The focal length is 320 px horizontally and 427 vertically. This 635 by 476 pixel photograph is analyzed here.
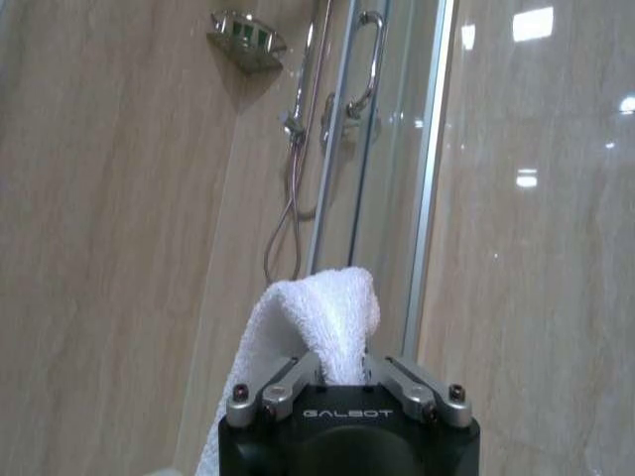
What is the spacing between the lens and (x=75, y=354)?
906mm

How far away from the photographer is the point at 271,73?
49.93 inches

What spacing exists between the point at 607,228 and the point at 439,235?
0.35m

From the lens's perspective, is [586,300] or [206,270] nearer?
[586,300]

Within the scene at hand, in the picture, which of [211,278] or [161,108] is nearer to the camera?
[161,108]

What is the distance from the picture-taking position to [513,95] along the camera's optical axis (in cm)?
81.6

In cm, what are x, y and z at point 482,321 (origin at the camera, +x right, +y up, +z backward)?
(38.9, -13.9, -77.6)

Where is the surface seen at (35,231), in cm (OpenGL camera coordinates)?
(-73.8, 2.7, -81.9)

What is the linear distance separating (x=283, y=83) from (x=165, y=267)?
666 millimetres

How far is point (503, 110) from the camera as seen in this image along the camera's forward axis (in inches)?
32.44

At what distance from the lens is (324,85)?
3.682 feet

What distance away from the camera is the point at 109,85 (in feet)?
3.01

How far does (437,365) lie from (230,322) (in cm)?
71.1

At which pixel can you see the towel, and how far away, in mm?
[322,312], 200 mm

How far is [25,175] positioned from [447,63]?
1122 mm

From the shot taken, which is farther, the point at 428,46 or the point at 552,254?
the point at 428,46

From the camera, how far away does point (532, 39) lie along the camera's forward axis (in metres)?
0.81

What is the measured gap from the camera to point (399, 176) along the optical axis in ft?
3.05
